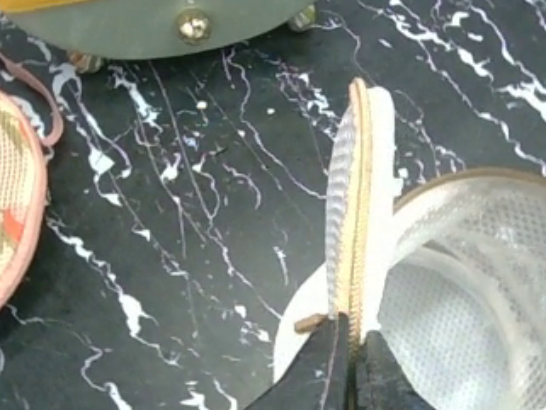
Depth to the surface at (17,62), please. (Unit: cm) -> Roughly 55.0 cm from the viewpoint.
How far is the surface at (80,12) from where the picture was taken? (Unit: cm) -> 46.3 cm from the camera.
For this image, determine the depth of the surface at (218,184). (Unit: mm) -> The depth is 508 mm.
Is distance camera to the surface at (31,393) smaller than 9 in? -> No
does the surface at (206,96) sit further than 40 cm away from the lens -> Yes
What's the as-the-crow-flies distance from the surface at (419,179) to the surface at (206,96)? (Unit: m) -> Roughly 0.162 m in a straight line.
